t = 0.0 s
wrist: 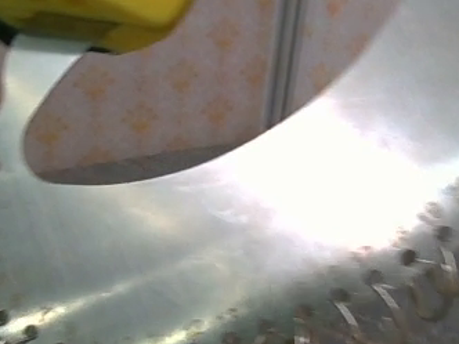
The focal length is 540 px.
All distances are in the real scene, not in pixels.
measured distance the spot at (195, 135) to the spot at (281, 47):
20.5 cm
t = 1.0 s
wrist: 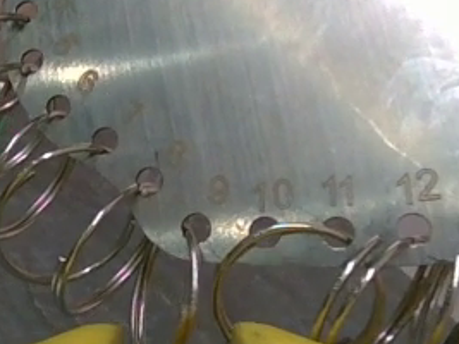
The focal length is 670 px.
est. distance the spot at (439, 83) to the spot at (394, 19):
1.1 cm
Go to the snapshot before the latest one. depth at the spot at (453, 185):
12.8 cm
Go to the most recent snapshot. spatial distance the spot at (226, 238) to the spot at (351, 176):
1.9 cm
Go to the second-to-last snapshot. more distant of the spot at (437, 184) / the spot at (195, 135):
the spot at (195, 135)
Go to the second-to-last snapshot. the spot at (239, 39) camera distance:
88.6 cm
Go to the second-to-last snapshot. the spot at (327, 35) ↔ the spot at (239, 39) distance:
13.8 cm
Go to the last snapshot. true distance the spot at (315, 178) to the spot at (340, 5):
2.5 cm
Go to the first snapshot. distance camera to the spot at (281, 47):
92.0 cm
